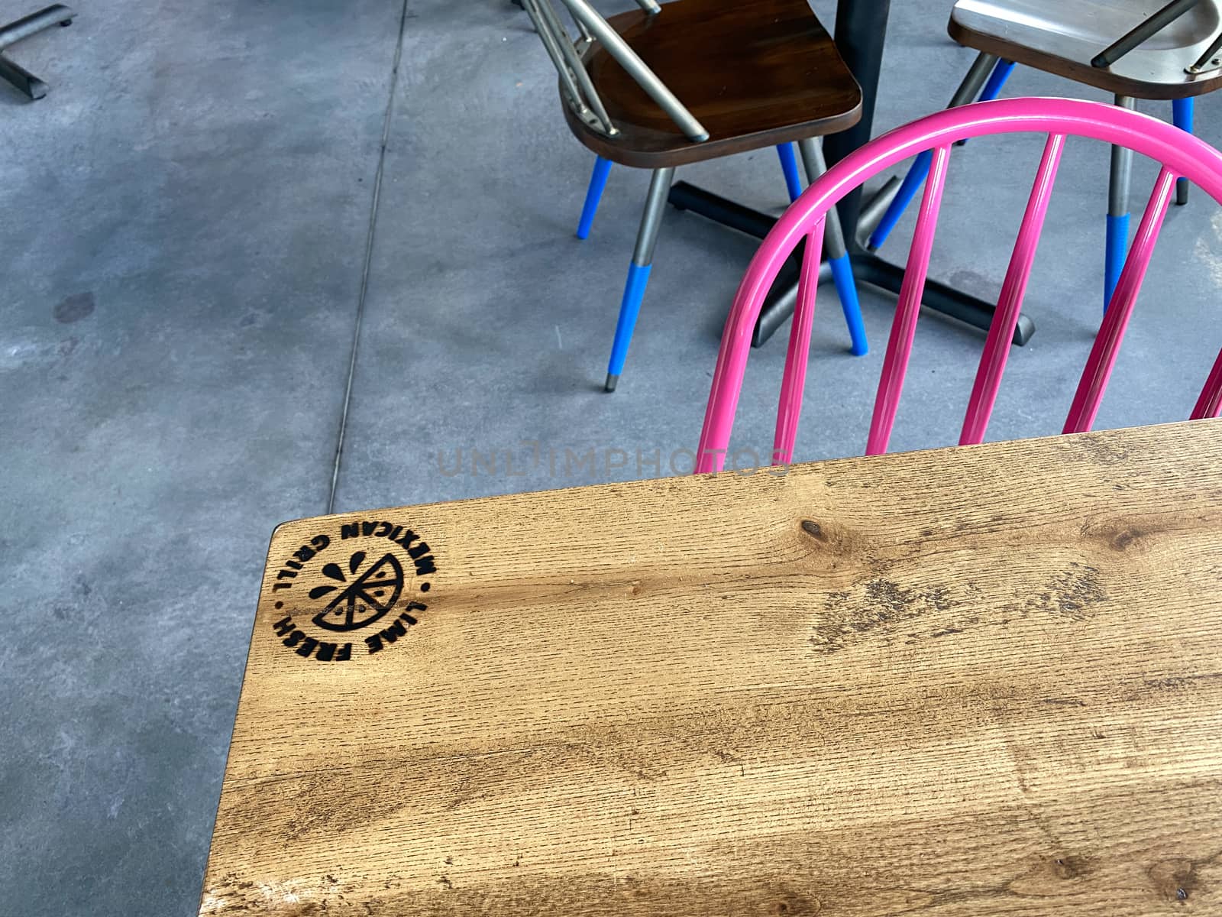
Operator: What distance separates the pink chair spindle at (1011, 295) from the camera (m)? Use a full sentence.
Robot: The estimated depth of the pink chair spindle at (1011, 295) from the camera is 1.25 meters.
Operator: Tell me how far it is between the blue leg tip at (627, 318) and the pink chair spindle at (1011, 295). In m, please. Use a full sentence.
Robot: The direct distance between the blue leg tip at (627, 318) and the pink chair spindle at (1011, 295) works out to 0.93 meters.
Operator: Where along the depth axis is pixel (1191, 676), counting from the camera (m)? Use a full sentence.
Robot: Seen from the camera, pixel (1191, 676) lies at a depth of 0.92 meters.
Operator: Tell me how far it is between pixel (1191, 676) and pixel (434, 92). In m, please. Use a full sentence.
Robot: The Euclidean distance from pixel (1191, 676) to pixel (434, 92) measures 2.32 meters.
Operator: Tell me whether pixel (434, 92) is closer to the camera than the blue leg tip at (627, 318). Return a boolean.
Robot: false
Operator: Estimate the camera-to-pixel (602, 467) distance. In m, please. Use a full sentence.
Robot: The camera is separated from pixel (602, 467) by 2.10 meters.
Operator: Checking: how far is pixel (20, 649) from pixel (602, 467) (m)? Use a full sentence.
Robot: The segment joining pixel (20, 649) and pixel (602, 467) has a length of 0.84 meters.
